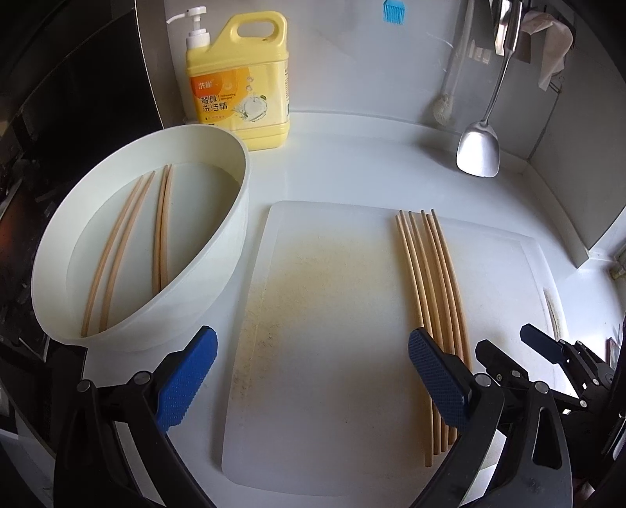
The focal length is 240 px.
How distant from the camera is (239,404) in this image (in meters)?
0.147

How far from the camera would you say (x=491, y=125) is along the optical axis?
0.317 m

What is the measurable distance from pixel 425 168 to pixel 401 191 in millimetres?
91

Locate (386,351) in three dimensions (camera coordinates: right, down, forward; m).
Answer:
(0.056, 0.069, 0.171)

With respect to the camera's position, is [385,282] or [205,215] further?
[205,215]

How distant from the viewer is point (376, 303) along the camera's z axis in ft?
0.633

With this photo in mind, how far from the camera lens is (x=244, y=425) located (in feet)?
0.455

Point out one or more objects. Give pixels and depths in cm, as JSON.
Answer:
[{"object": "basin", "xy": [234, 231], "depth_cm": 16.8}]

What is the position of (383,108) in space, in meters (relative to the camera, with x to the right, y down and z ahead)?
(0.120, -0.263, 0.340)

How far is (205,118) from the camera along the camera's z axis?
27.3 cm

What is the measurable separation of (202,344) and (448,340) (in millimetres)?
180

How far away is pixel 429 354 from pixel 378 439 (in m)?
0.099

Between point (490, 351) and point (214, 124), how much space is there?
1.329 ft

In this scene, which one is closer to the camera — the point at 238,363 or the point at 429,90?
the point at 238,363

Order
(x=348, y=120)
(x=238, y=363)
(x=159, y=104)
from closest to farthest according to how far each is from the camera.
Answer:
(x=238, y=363) < (x=159, y=104) < (x=348, y=120)

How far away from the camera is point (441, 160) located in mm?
352

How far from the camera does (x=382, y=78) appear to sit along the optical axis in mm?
294

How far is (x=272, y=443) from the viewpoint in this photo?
0.132 m
